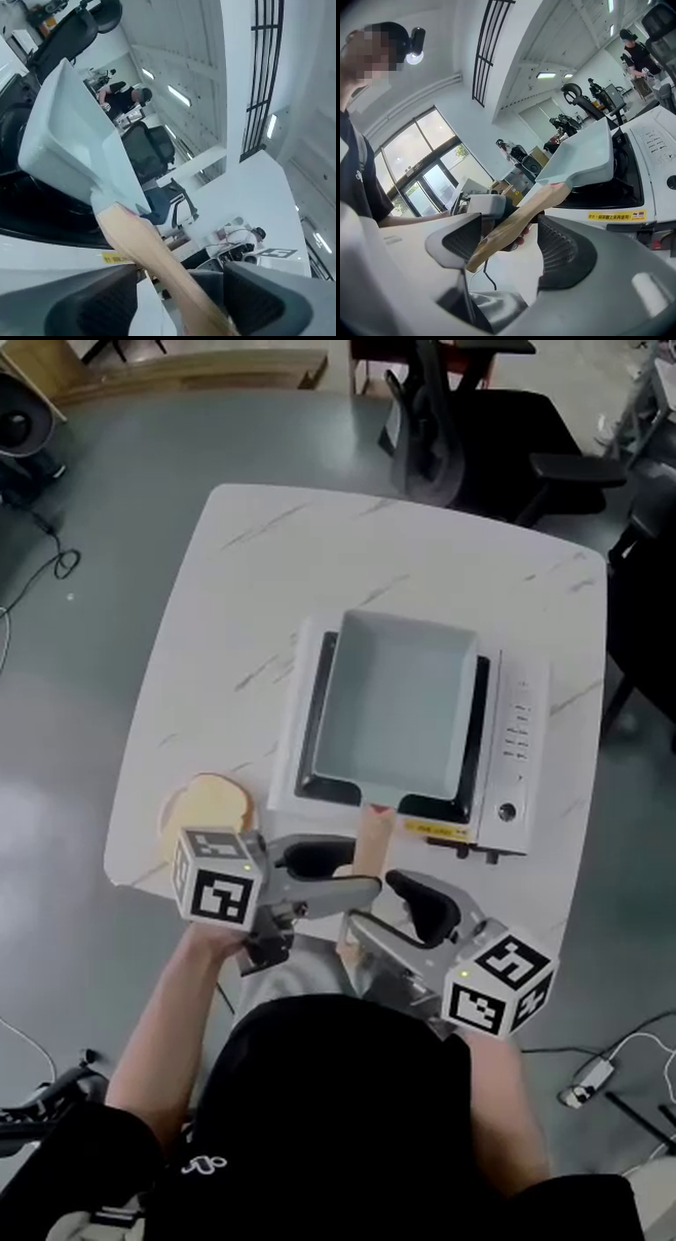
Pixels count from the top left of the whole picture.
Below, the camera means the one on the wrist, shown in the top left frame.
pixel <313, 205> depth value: 3.8 meters
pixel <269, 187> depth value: 3.1 meters
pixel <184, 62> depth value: 2.8 meters
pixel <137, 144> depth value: 1.3 meters
